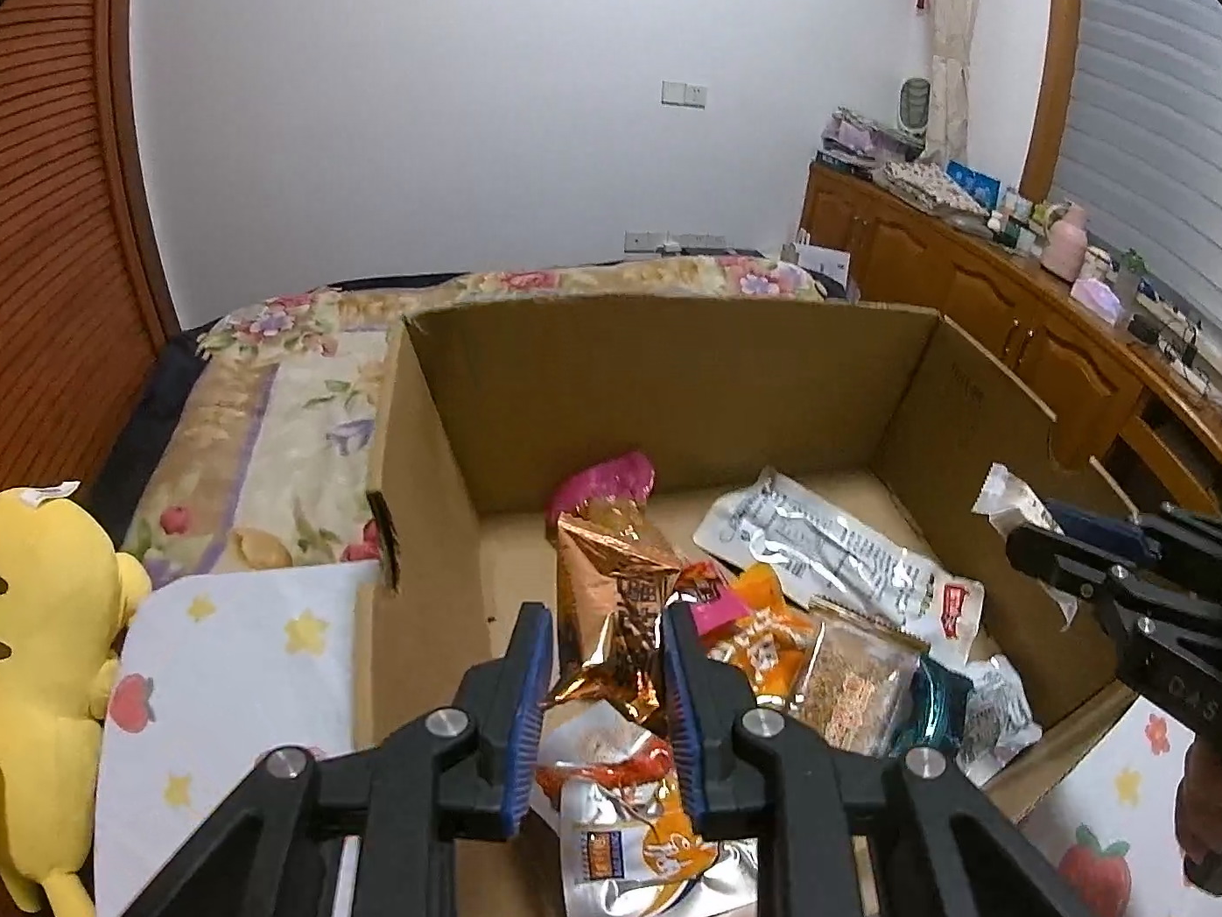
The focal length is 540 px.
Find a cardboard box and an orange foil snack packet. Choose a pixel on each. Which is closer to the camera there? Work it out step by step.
Cardboard box: at (878, 405), depth ≈ 30.8 cm
Orange foil snack packet: at (615, 567), depth ≈ 12.8 cm
Compare the depths: 12.8 < 30.8
Closer to the camera: orange foil snack packet
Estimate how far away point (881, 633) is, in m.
0.21
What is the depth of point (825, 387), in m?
0.29
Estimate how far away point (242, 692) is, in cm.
19.8
